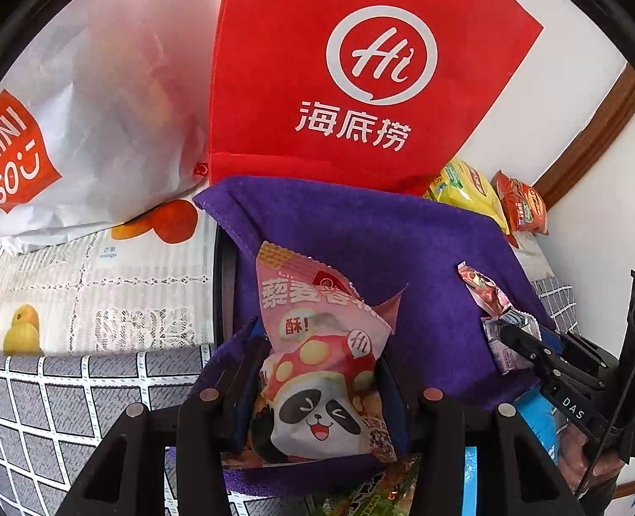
Q: The spot at 387,478 nearer to the lens than the spot at 296,188?
A: Yep
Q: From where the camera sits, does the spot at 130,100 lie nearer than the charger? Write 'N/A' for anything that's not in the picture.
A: N/A
Q: Would the pink panda snack packet be more than 0.19 metres from the camera in this shot? Write 'N/A' for anything that's not in the picture.
A: Nope
